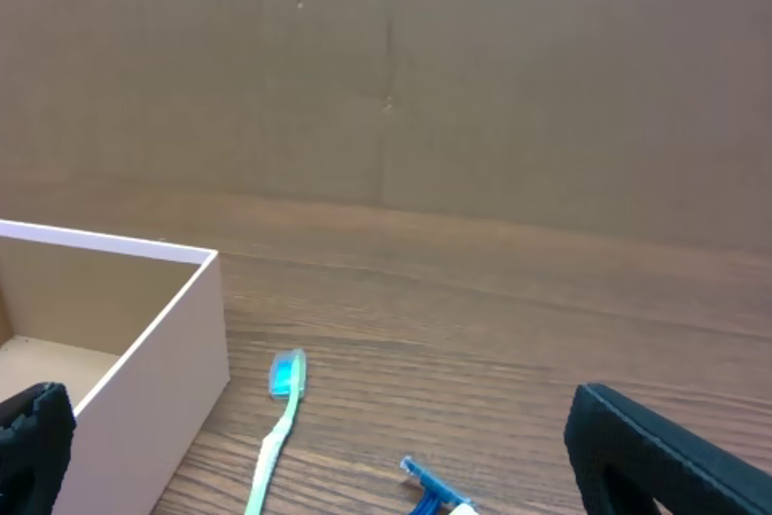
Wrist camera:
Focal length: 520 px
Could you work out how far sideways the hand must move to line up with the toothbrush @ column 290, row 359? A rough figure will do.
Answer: left: 2 centimetres
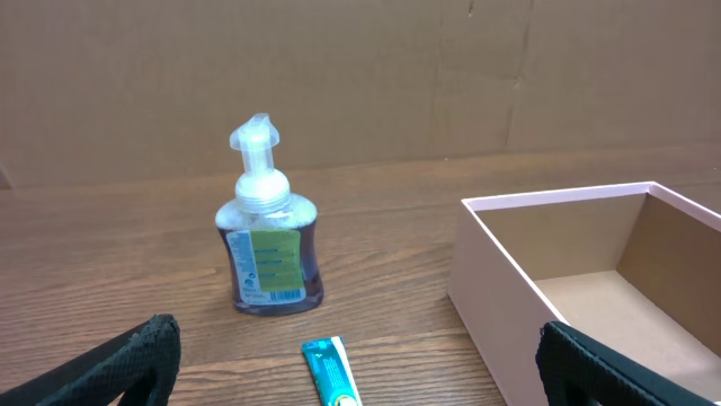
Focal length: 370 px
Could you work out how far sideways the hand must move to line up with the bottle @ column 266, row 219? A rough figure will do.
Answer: left: 7 centimetres
